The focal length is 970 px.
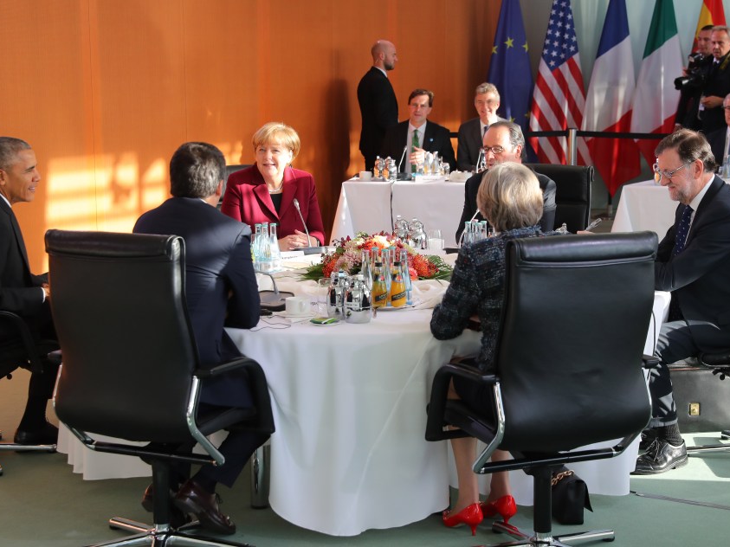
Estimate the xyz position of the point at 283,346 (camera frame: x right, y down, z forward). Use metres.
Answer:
(-0.26, 0.23, 3.10)

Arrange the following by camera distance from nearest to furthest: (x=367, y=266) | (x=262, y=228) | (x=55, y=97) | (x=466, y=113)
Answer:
(x=367, y=266) < (x=262, y=228) < (x=55, y=97) < (x=466, y=113)

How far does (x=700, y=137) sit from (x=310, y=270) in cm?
171

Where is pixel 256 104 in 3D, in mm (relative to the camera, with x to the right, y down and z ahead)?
(-917, -1433, 8221)

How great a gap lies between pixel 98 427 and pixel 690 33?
9157 millimetres

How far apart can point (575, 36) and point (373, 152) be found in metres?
3.07

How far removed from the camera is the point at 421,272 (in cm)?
386

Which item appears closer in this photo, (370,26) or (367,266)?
(367,266)

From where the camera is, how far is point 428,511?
3.25m

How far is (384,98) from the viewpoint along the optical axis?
896 cm

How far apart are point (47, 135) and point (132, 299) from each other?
400cm

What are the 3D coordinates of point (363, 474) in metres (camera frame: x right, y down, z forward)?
(-0.01, 0.65, 3.14)

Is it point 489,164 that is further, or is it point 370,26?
point 370,26

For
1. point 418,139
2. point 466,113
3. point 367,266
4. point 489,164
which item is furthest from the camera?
point 466,113

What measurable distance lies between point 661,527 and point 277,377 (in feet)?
4.67

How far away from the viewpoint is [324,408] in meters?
3.12

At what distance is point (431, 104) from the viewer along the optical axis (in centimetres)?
845

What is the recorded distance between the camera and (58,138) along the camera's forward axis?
6.41 m

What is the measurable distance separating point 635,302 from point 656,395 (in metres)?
1.20

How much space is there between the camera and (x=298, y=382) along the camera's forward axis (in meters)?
3.11

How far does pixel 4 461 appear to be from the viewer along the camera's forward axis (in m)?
4.02

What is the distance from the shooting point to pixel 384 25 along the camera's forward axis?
9.77m

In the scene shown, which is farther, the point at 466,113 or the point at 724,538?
the point at 466,113
